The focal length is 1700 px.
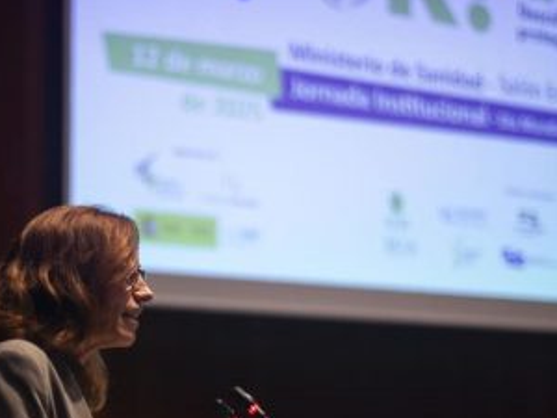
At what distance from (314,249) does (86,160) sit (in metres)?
0.83

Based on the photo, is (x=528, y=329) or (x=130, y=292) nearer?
(x=130, y=292)

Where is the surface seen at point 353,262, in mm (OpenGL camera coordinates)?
(242, -173, -5473)

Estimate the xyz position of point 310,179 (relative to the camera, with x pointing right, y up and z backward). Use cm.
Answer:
(10, 9, -543)

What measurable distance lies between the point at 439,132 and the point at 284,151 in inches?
25.9

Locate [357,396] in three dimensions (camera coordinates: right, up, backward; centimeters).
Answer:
(26, -62, -565)

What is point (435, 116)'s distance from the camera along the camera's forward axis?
580 centimetres

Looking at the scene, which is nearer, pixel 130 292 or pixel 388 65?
pixel 130 292

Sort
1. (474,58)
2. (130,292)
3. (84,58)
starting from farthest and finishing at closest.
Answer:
(474,58) > (84,58) > (130,292)

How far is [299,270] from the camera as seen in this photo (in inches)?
211

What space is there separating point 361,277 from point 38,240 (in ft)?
9.87

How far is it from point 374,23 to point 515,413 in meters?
1.47

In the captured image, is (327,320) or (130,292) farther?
(327,320)

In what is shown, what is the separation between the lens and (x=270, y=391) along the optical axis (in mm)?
5465

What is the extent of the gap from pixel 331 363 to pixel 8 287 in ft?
10.4

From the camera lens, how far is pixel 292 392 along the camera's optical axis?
551cm

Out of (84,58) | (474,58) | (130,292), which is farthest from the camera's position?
(474,58)

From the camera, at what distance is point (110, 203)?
5.02 m

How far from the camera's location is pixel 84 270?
2.53 metres

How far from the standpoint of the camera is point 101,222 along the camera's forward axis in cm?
257

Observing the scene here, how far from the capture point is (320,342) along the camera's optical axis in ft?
18.4

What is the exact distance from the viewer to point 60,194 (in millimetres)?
5125

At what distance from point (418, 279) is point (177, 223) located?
931mm
